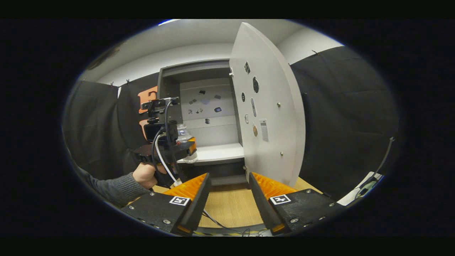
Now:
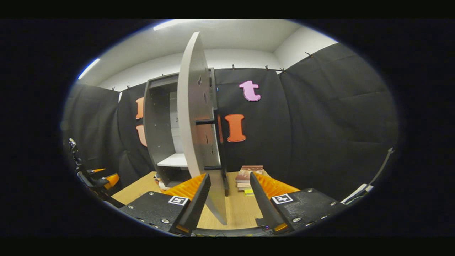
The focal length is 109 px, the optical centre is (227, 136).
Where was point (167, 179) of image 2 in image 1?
[185, 178]
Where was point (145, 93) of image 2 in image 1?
[159, 82]
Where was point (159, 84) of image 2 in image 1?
[172, 73]
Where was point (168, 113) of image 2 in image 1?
[179, 105]
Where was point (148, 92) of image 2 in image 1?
[162, 81]
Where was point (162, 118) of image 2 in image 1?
[175, 110]
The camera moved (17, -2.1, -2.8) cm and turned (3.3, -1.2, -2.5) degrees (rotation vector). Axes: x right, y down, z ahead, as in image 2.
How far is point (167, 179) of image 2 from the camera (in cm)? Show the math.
In image 1: (185, 178)
Lens distortion: too large to triangulate
Depth ≈ 64.6 cm
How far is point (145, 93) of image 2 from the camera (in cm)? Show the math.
In image 1: (159, 82)
Lens distortion: too large to triangulate
Depth ≈ 45.3 cm
